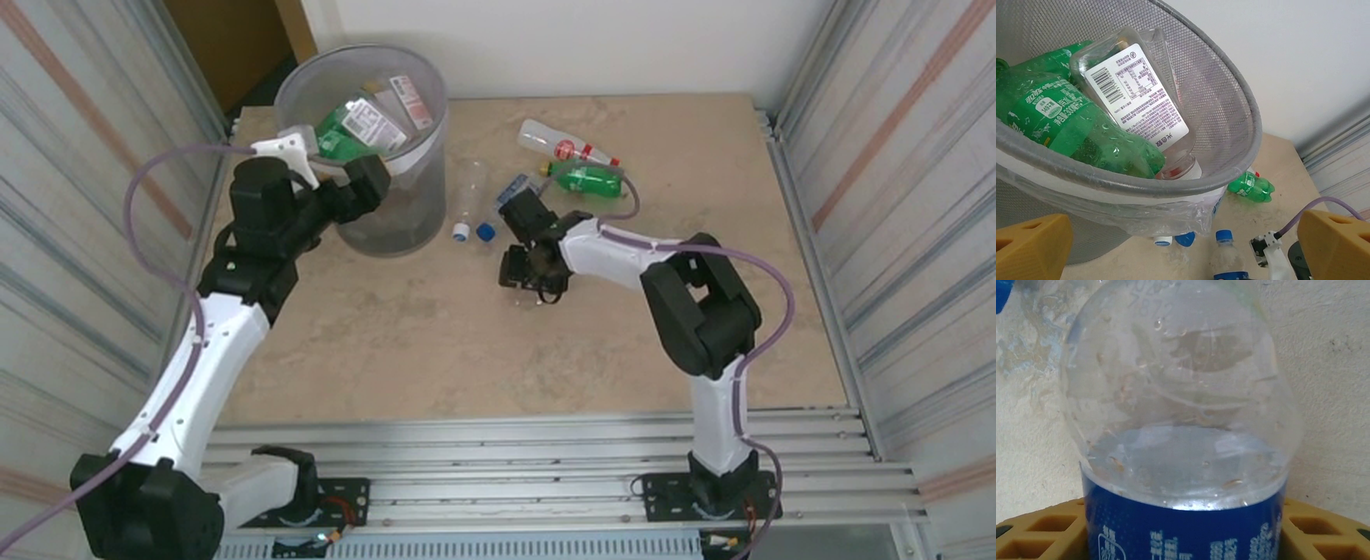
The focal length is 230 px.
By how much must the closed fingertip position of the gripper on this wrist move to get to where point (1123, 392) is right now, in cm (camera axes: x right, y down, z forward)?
(-2.5, -4.5, 0.2)

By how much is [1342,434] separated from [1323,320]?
1.66 inches

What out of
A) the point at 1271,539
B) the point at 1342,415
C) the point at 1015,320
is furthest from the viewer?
the point at 1015,320

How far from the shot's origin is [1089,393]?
4.03 inches

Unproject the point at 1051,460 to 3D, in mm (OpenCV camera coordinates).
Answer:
(-66, 21, 116)

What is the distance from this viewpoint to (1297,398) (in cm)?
8.6

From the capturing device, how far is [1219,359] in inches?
3.46

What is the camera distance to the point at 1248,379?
0.288 feet

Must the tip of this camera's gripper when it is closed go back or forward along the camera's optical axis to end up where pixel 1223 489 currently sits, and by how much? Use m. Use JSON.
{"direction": "back", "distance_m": 0.038}

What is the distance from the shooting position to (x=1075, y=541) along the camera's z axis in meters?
0.060

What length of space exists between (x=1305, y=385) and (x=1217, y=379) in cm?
3.3

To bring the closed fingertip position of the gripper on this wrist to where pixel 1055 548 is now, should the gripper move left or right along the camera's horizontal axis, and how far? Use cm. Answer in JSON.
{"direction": "left", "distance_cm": 3.1}

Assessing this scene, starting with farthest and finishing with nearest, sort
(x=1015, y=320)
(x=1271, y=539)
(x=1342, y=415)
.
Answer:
(x=1015, y=320) → (x=1342, y=415) → (x=1271, y=539)

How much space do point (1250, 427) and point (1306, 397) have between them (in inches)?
0.91

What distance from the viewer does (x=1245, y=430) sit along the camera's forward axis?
90 millimetres

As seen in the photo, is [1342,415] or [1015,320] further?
[1015,320]

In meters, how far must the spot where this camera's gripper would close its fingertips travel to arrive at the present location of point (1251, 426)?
0.041

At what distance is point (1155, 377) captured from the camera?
0.303ft

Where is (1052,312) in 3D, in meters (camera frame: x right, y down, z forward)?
(-0.059, -0.048, 0.103)

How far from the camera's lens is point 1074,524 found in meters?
0.065

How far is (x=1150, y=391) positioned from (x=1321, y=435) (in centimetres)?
6.8

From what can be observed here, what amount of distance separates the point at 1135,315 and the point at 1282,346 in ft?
0.191

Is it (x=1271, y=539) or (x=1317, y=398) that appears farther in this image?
(x=1317, y=398)

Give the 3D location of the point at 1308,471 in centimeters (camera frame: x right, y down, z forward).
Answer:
(5.0, 2.1, 9.0)

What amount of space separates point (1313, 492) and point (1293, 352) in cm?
5.5

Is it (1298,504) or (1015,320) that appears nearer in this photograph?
(1298,504)

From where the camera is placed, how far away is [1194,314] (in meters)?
0.086
